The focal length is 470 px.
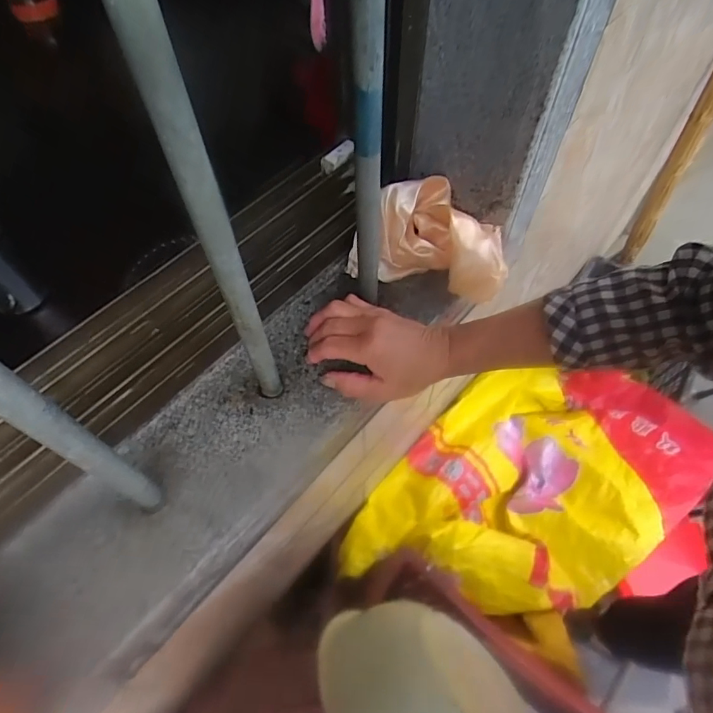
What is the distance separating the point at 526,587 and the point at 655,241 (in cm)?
101.5

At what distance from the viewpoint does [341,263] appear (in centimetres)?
51.1

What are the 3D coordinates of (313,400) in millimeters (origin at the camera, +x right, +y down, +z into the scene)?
(-41, 42, 446)

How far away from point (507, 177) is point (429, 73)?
11.8cm

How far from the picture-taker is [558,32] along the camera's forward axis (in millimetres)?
336

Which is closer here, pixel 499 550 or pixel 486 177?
pixel 486 177

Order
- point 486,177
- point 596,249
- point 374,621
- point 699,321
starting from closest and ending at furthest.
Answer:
point 699,321 → point 374,621 → point 486,177 → point 596,249

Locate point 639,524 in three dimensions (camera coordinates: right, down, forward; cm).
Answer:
(51.6, 30.7, 85.8)

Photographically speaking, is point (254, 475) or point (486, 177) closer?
point (254, 475)

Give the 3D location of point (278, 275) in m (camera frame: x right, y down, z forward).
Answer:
(-0.080, -0.083, 0.483)

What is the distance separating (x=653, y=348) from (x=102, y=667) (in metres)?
0.488

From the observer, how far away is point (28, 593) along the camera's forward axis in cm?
34.8

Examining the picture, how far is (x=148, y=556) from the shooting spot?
1.256 feet

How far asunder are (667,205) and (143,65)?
4.287 ft

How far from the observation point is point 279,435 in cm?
42.7

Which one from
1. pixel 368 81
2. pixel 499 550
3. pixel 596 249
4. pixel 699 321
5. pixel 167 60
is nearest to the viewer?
pixel 167 60

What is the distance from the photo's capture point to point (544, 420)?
3.171 feet

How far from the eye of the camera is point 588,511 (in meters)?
0.861

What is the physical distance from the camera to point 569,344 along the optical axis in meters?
0.403

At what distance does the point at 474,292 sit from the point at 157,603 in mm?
394

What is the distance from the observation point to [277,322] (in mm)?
480

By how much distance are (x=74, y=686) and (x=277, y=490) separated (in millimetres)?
198

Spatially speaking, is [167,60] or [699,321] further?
[699,321]
